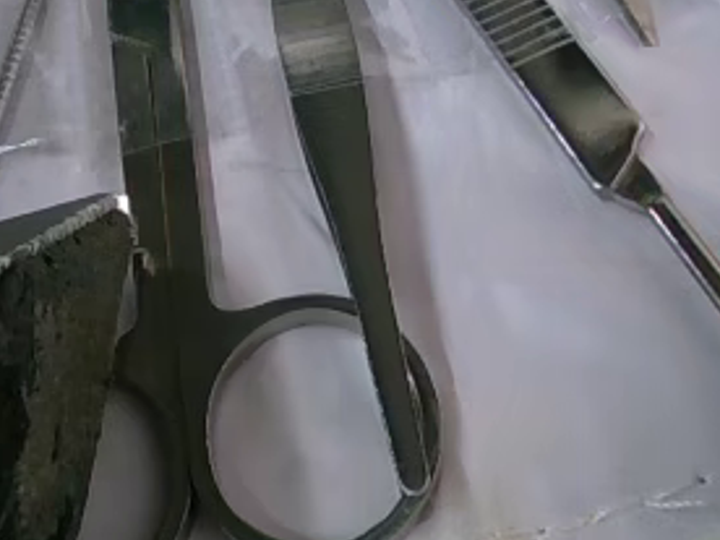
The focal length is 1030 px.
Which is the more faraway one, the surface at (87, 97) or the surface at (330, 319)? the surface at (87, 97)
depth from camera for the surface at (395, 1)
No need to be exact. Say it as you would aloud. thirteen centimetres
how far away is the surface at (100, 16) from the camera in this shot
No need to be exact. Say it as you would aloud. thirteen centimetres
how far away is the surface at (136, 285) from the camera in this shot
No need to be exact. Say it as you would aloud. eleven centimetres
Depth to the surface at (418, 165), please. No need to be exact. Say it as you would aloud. eleven centimetres
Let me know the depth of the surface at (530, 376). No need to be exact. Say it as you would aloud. ten centimetres
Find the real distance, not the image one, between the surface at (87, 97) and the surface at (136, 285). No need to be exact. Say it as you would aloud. three centimetres
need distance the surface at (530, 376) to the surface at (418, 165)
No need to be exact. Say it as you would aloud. three centimetres
